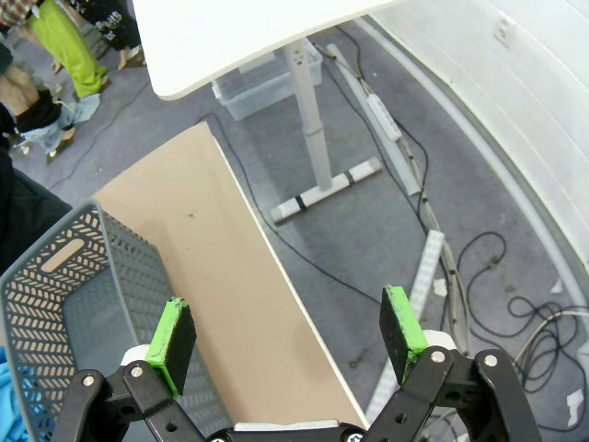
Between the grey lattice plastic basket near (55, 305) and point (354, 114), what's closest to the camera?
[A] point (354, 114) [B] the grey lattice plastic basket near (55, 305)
B
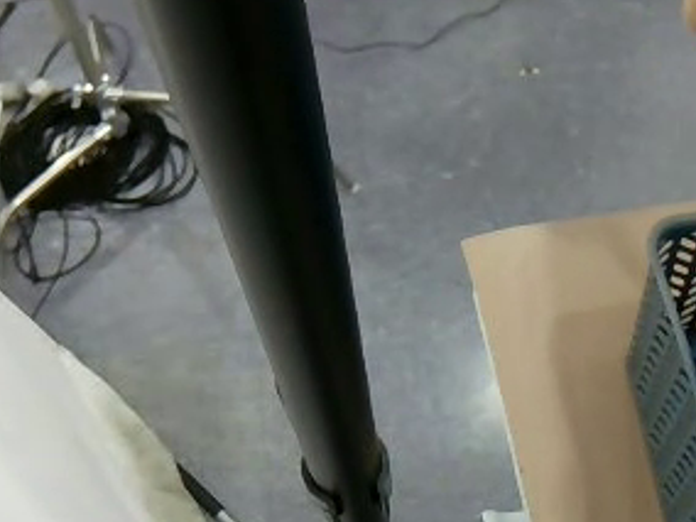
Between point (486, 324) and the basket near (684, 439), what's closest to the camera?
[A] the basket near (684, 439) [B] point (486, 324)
A
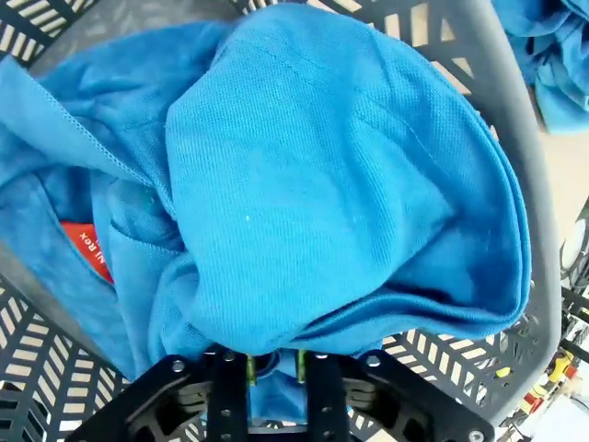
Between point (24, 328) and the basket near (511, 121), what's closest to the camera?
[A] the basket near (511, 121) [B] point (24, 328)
A
